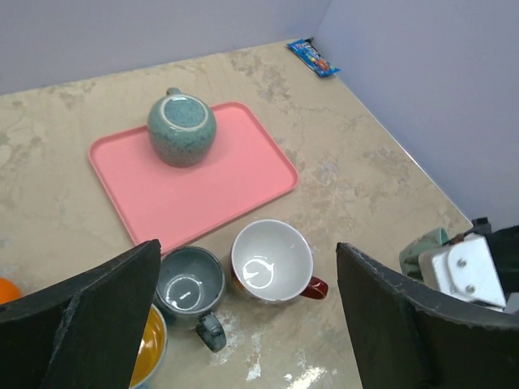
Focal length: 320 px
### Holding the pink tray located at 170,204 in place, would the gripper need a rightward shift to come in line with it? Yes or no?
No

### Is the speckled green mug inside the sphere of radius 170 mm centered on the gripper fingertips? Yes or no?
No

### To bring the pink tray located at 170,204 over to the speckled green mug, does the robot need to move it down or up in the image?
Up

